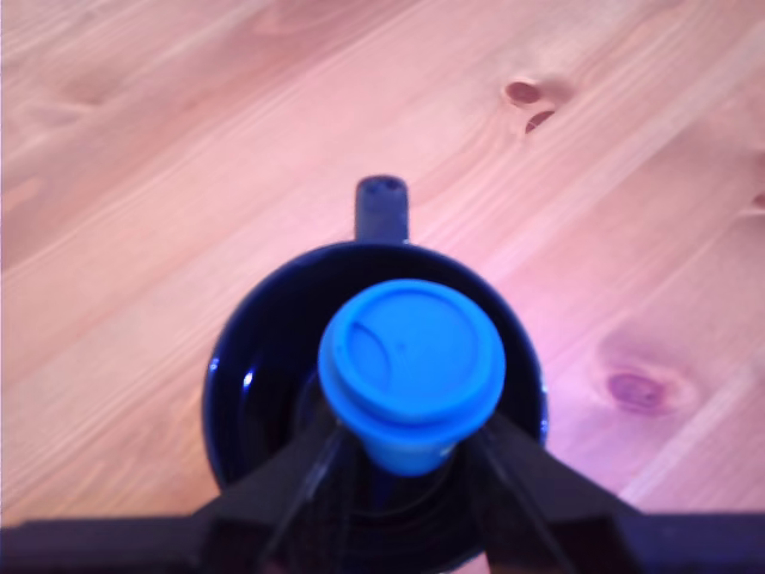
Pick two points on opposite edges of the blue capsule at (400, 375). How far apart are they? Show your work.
True span ~ 3.4 cm
Edges: (347, 426), (476, 305)
Span in the image = sqrt((476 - 347)**2 + (426 - 305)**2) = 177 px
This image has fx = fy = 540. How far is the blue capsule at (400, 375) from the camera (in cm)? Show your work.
Distance = focal length * true span / span in the image = 540 * 3.4 / 177 = 10.4 cm
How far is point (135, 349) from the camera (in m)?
0.224
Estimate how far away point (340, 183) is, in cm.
25.0
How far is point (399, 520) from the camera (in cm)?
13.6
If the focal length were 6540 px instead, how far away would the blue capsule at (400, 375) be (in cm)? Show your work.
Distance = focal length * true span / span in the image = 6540 * 3.4 / 177 = 125.6 cm
